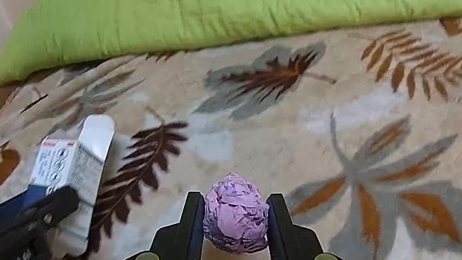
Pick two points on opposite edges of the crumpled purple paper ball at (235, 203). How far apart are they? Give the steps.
Real size ≈ 3.2 cm
Opposite edges: (234, 254), (237, 175)
Apparent size = √((237 - 234)² + (254 - 175)²) = 79 px
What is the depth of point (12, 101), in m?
0.497
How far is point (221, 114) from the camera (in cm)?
30.7
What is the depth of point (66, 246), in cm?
18.2
